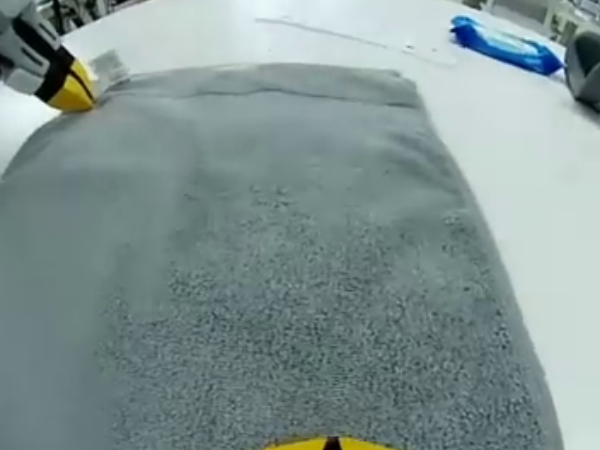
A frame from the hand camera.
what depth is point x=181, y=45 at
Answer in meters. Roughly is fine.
Close to 0.40 m.

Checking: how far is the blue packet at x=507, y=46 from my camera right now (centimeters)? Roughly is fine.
Close to 43 cm.

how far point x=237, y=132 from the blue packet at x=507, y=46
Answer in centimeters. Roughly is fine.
roughly 44 cm

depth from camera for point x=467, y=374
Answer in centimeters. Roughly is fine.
About 12 cm.

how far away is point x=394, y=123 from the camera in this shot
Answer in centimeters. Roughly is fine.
Maybe 25 cm.

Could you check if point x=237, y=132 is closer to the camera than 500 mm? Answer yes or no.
yes

